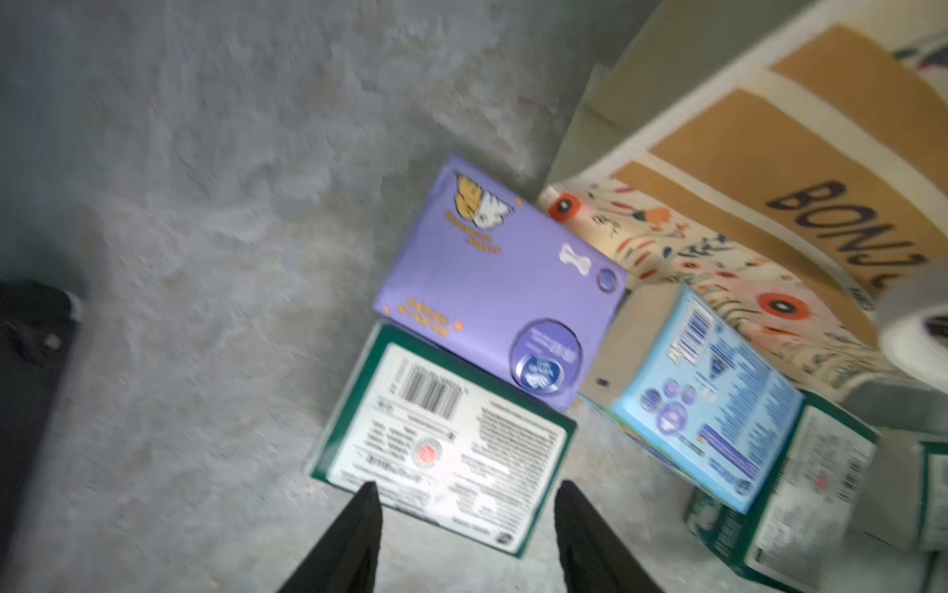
(1) If someone meant to list the light blue pack seen at (x=679, y=379) and the purple pack seen at (x=495, y=282) from right to left but mistakenly went left to right, which would they name first, the purple pack seen at (x=495, y=282) or the light blue pack seen at (x=679, y=379)?
Solution: the purple pack
(2) Viewed from the camera, which direction does the green pack seen at (x=436, y=431) move if it trades places with the light blue pack seen at (x=679, y=379): left or right?
Solution: right
(3) If your eyes travel down the frame, which of the green pack seen at (x=436, y=431) or the purple pack seen at (x=495, y=282) is the final one they meet?
Solution: the green pack
